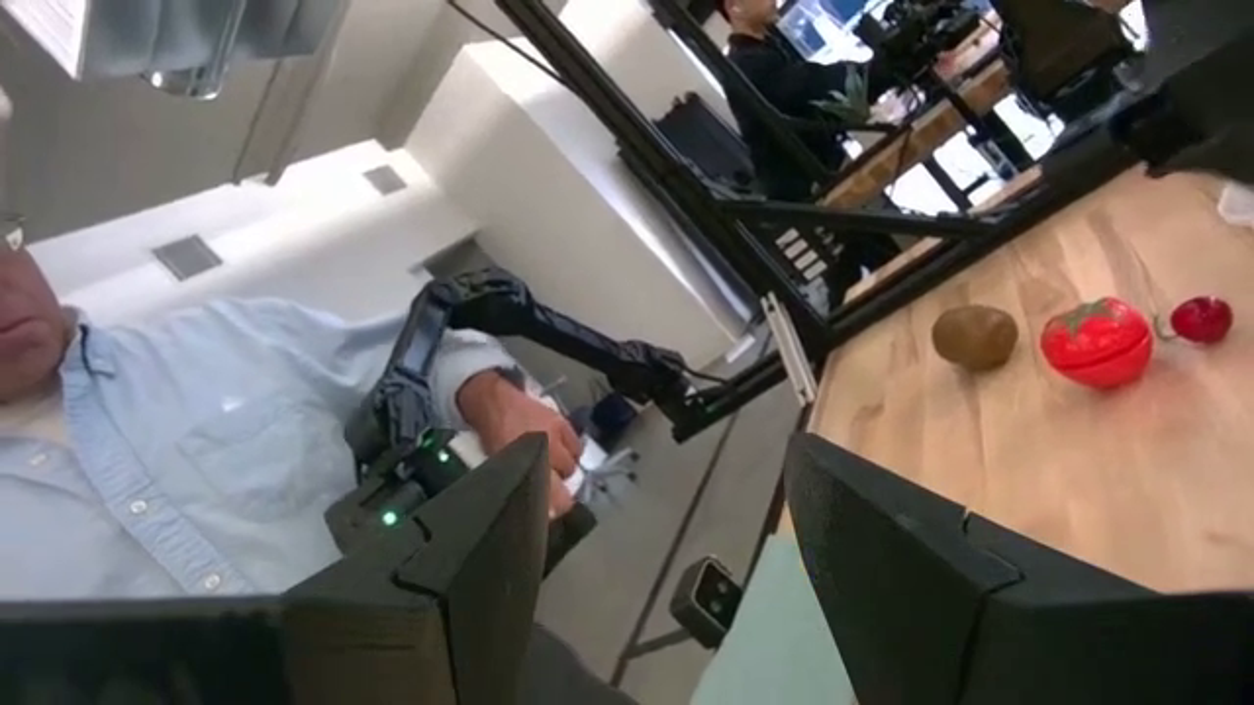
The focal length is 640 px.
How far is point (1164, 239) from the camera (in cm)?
46.4
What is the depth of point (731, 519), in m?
2.836
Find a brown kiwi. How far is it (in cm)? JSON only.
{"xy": [972, 329], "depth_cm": 50.0}
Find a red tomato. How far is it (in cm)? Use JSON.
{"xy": [1094, 339], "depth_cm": 37.2}
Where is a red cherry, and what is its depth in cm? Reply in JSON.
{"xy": [1204, 314], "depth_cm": 35.3}
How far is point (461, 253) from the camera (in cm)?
470.9
